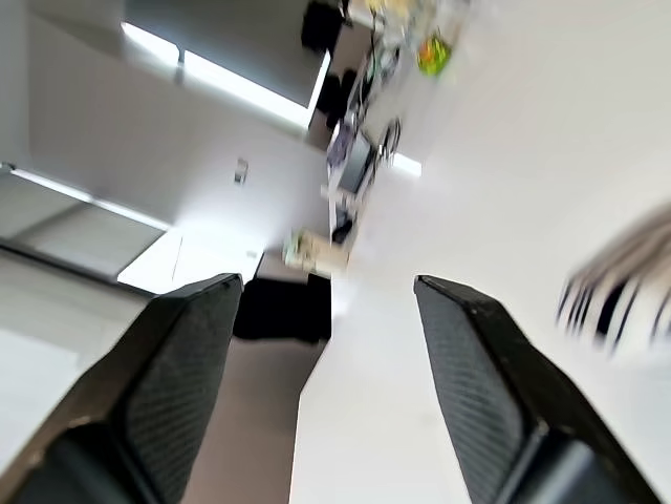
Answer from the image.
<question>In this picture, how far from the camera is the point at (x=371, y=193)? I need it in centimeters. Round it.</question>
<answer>81 cm</answer>
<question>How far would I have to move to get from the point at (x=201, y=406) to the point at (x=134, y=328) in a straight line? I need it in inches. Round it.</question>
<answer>1 in</answer>
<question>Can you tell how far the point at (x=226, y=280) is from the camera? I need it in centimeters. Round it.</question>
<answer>9 cm</answer>
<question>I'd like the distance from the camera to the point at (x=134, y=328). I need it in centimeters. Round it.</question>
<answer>6 cm</answer>
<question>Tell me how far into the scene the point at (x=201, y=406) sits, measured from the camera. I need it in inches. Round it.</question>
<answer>3 in</answer>
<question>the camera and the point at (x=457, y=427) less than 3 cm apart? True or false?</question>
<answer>False</answer>
